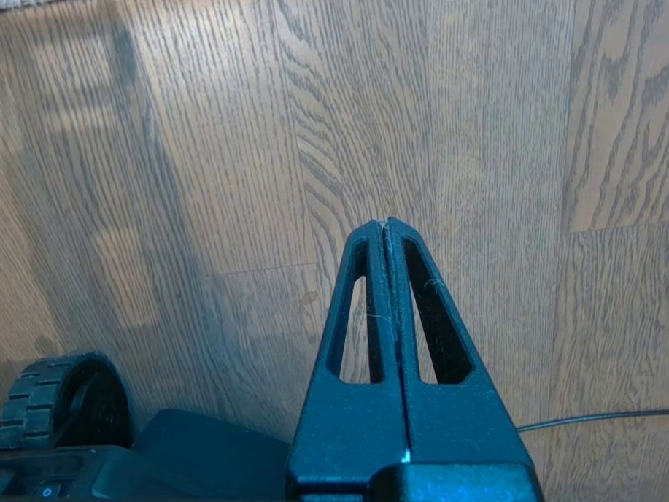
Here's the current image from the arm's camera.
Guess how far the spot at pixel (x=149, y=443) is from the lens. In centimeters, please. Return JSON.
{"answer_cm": 47.9}
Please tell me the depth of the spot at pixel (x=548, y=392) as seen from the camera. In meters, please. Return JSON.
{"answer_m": 0.547}
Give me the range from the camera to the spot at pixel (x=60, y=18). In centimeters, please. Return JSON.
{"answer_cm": 41.0}
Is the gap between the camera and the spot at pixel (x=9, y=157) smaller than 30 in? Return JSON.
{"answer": true}
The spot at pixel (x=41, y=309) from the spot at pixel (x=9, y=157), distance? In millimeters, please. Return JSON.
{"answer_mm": 171}
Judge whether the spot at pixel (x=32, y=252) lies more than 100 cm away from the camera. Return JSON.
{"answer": false}
